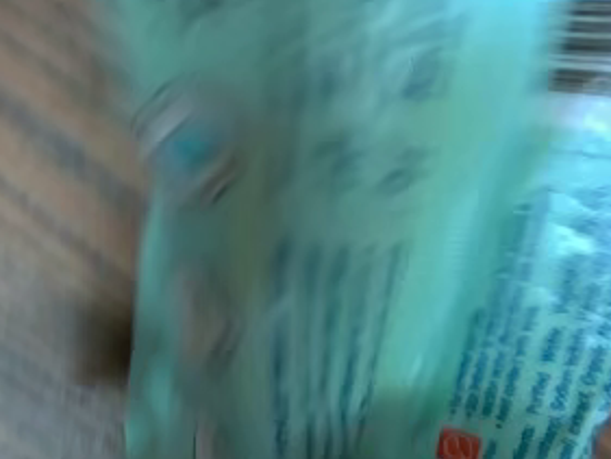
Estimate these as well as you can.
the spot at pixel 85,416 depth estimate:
11.2 cm
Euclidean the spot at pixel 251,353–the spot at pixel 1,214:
4.5 cm
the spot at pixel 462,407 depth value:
9.6 cm
